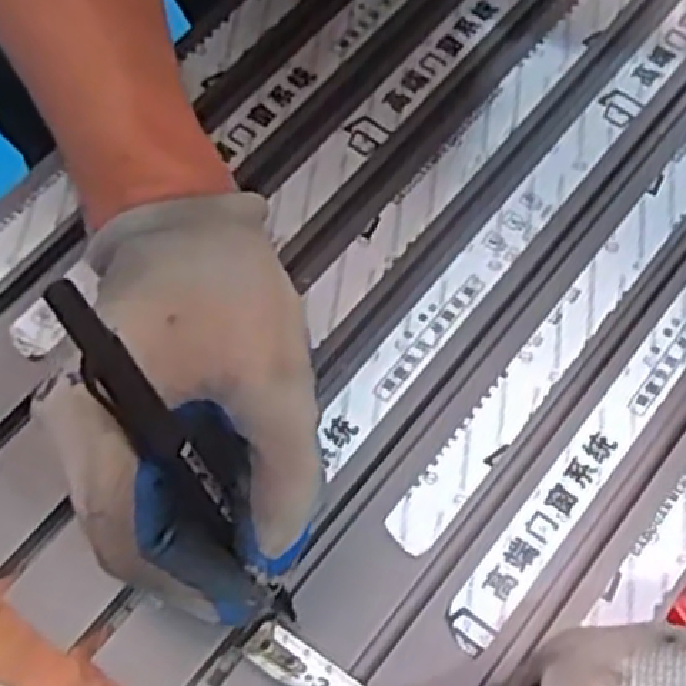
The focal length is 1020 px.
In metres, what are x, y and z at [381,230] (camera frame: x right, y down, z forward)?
(0.017, -0.048, 0.446)

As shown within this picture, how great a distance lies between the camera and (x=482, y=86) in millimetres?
478

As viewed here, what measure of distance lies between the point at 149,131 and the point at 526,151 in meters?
0.184

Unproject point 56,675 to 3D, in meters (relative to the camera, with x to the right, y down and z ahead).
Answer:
(-0.127, 0.148, 0.454)

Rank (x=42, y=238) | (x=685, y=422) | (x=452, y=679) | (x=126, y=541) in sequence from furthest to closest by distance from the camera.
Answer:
(x=42, y=238) → (x=685, y=422) → (x=452, y=679) → (x=126, y=541)

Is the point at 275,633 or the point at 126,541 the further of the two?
the point at 275,633

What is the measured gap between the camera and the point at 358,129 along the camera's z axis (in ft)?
1.538

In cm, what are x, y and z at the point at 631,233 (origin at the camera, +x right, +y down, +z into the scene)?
(12.7, -4.8, 44.3)

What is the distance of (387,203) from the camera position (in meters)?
0.452

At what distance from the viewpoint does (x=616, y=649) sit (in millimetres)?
281

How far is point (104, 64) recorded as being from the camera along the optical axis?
350mm

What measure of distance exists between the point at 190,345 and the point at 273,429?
3.7cm

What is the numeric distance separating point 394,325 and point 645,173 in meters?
0.138

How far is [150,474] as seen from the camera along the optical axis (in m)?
0.307

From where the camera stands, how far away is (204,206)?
0.348 m

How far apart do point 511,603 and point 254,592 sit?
10.3 centimetres

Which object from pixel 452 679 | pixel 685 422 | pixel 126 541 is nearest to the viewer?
pixel 126 541

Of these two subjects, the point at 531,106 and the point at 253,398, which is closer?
the point at 253,398

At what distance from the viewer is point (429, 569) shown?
1.247 ft

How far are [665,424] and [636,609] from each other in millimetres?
78

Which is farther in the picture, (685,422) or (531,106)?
(531,106)

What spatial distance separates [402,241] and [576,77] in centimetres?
12.2

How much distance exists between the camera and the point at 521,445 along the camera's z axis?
0.400 metres
